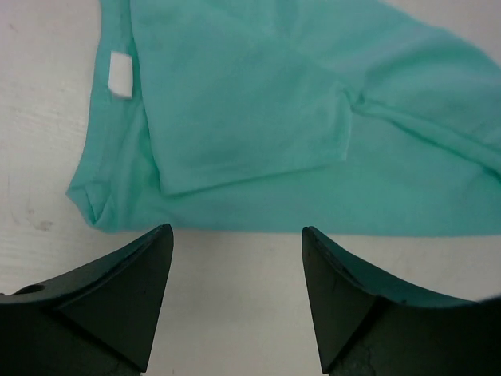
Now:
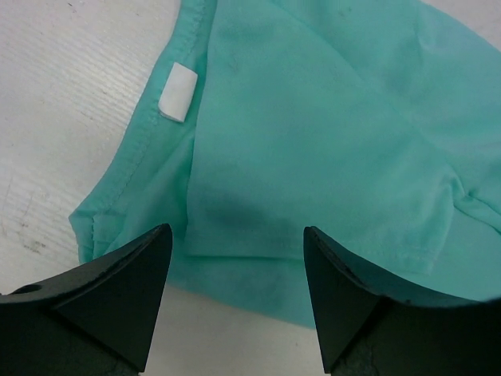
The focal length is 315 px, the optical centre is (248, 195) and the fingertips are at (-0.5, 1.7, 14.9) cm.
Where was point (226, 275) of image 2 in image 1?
[201, 203]
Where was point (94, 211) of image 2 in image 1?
[84, 183]
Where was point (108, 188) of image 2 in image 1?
[89, 163]
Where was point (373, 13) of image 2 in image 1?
out of view
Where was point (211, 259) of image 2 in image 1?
[185, 195]
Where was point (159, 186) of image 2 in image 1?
[128, 152]
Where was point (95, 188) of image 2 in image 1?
[78, 166]
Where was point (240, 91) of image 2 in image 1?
[168, 62]
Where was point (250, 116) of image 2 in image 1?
[182, 81]
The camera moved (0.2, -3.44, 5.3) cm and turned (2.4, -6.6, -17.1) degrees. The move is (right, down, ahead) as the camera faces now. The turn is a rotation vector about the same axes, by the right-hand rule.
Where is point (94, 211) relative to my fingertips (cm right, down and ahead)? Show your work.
Same point in image 1: (84, 183)
Lens distortion: small
With the camera's turn undone = (84, 183) rotated by (-2.4, 6.6, 17.1) degrees = (136, 156)
Disparity in y = 156 - 211 = -55 px
Pixels from centre = 156 - 195 = -39 px
Depth = (focal length × move down - pixels from centre × move ahead) / disparity = (315 × (-3.44) - (-39) × 5.3) / (-55) = (-1083.6 - (-206.7)) / (-55) = -876.9 / (-55) = 15.9 cm
Right of the camera = (x - centre x) × depth / focal length = (94 - 248) × 15.9 / 315 = -7.8 cm
Down from the camera = (y - centre y) × depth / focal length = (211 - 195) × 15.9 / 315 = 0.8 cm
Offset = (right, down, depth) - fingertips = (-7.8, 0.8, 15.9) - (-0.5, 1.7, 14.9) = (-7.3, -0.9, 1.0) cm
If I closed now, would that point be between the fingertips? no
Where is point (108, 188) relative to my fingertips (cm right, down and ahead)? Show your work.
Same point in image 1: (89, 163)
Lens distortion: small
With the camera's turn undone = (89, 163) rotated by (-2.4, 6.6, 17.1) degrees = (146, 140)
Disparity in y = 140 - 188 = -48 px
Pixels from centre = 140 - 195 = -55 px
Depth = (focal length × move down - pixels from centre × move ahead) / disparity = (315 × (-3.44) - (-55) × 5.3) / (-48) = (-1083.6 - (-291.5)) / (-48) = -792.1 / (-48) = 16.5 cm
Right of the camera = (x - centre x) × depth / focal length = (108 - 248) × 16.5 / 315 = -7.3 cm
Down from the camera = (y - centre y) × depth / focal length = (188 - 195) × 16.5 / 315 = -0.4 cm
Offset = (right, down, depth) - fingertips = (-7.3, -0.4, 16.5) - (-0.5, 1.7, 14.9) = (-6.8, -2.1, 1.6) cm
If I closed now, would that point be between the fingertips? no
